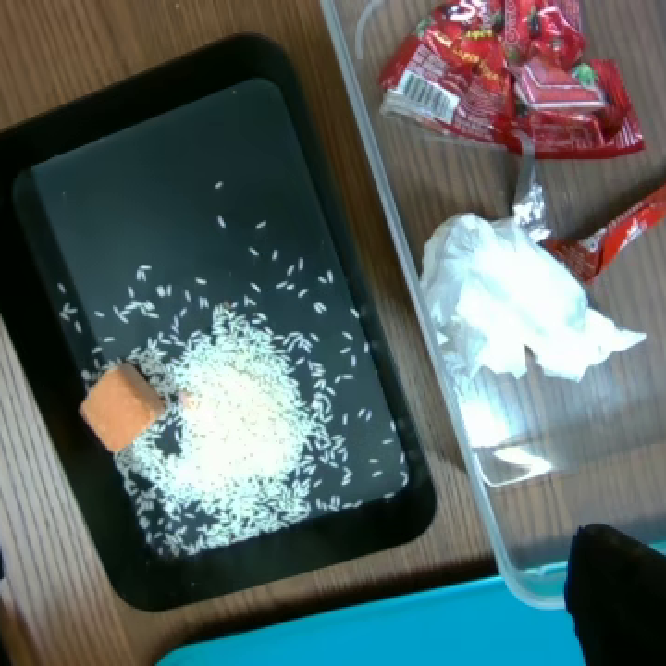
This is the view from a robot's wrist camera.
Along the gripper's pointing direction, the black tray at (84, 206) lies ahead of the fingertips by 10.5 in.
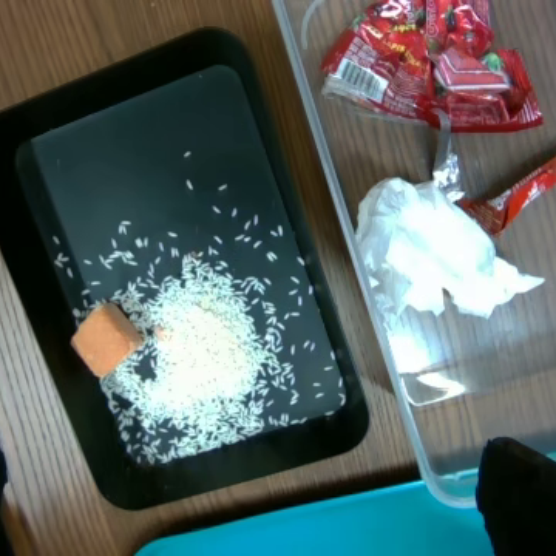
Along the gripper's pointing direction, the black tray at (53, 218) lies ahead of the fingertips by 10.1 in.
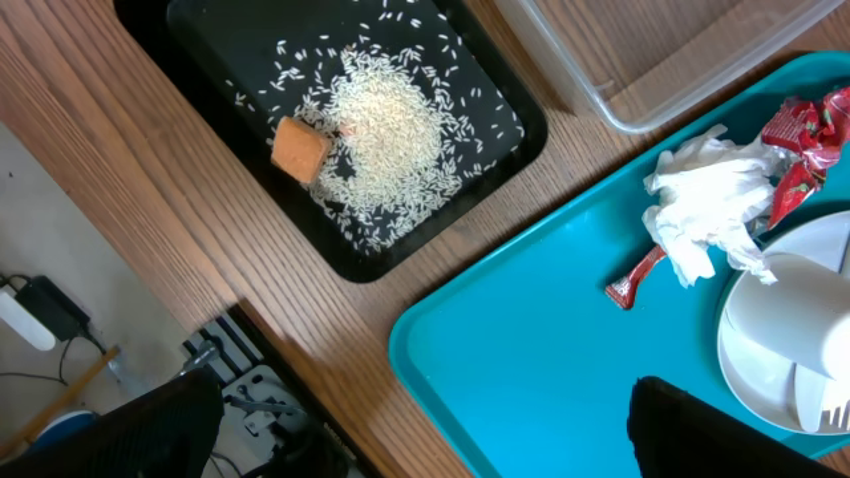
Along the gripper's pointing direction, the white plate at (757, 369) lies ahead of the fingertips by 7.9 in.
